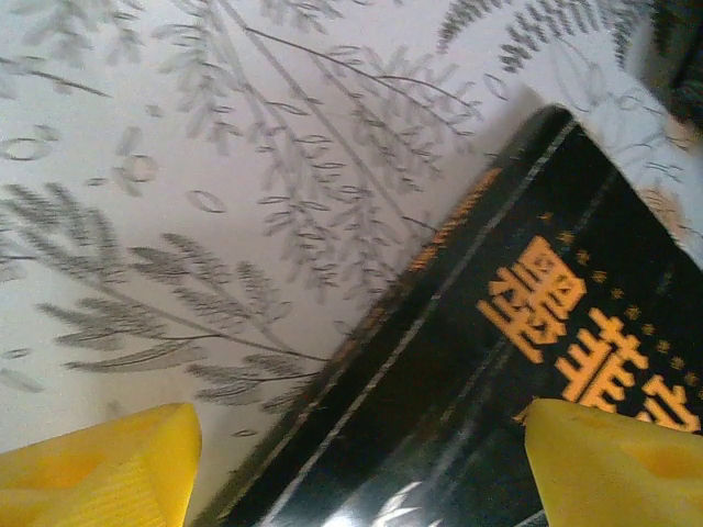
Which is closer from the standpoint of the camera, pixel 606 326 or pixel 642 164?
pixel 606 326

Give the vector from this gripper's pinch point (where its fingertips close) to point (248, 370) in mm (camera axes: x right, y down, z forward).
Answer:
(-29, -8, 14)

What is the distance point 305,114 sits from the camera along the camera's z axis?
4.36 inches

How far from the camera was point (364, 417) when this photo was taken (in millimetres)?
101

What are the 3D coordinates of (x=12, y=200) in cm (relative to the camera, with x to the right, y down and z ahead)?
(-7.5, -1.4, 9.2)

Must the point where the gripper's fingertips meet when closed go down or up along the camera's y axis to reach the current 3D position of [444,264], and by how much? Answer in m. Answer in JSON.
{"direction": "up", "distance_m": 0.034}

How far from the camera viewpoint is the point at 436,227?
12.2 cm

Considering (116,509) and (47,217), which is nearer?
(116,509)

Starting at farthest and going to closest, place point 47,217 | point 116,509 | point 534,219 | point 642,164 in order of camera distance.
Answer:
1. point 642,164
2. point 534,219
3. point 47,217
4. point 116,509

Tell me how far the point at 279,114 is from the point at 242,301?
4.8cm

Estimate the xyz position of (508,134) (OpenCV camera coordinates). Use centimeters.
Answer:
(4.6, -3.9, 12.9)

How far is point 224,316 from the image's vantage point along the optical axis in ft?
0.346

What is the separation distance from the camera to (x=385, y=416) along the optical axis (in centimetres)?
10.2

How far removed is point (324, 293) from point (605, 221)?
0.082 meters

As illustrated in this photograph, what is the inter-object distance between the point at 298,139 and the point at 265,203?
19 mm

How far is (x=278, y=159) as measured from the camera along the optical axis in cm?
10.9

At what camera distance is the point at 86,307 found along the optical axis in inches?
3.80

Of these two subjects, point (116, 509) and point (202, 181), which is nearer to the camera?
point (116, 509)

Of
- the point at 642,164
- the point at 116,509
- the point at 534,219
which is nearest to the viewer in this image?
the point at 116,509

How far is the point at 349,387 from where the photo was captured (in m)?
0.101

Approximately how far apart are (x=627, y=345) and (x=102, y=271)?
142 millimetres

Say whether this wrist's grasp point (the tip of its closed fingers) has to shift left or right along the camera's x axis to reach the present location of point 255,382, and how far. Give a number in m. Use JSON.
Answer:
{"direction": "left", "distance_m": 0.027}

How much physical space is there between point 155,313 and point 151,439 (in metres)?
0.034

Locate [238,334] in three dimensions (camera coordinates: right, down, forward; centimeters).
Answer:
(-2.9, 1.7, 10.7)

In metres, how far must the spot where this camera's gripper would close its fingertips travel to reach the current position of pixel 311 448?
0.015

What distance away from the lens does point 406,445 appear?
0.340ft

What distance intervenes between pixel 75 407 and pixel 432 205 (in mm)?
102
